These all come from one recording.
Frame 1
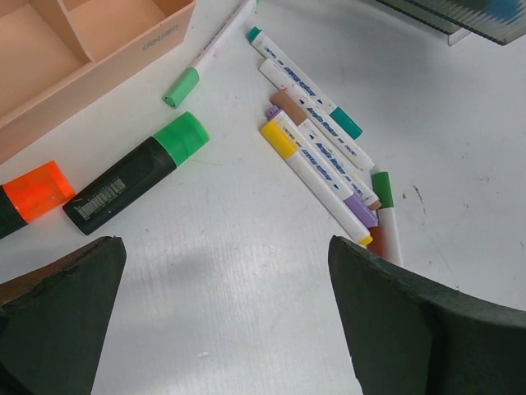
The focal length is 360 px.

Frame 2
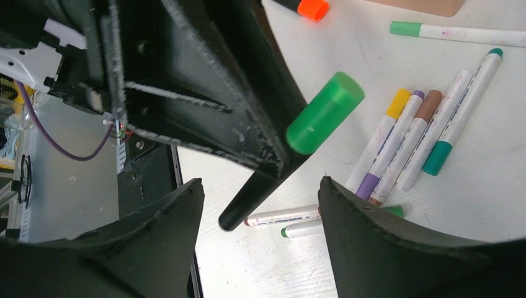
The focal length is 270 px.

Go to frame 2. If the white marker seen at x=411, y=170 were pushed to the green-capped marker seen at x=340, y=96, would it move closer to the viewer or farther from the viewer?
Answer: closer
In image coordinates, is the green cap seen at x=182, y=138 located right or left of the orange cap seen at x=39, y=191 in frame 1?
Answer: right
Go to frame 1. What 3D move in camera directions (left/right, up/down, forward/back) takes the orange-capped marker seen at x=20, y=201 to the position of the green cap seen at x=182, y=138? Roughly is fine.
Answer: right: 9 centimetres / up: 4 centimetres / forward: 4 centimetres
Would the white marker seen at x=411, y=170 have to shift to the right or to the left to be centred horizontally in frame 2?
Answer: left
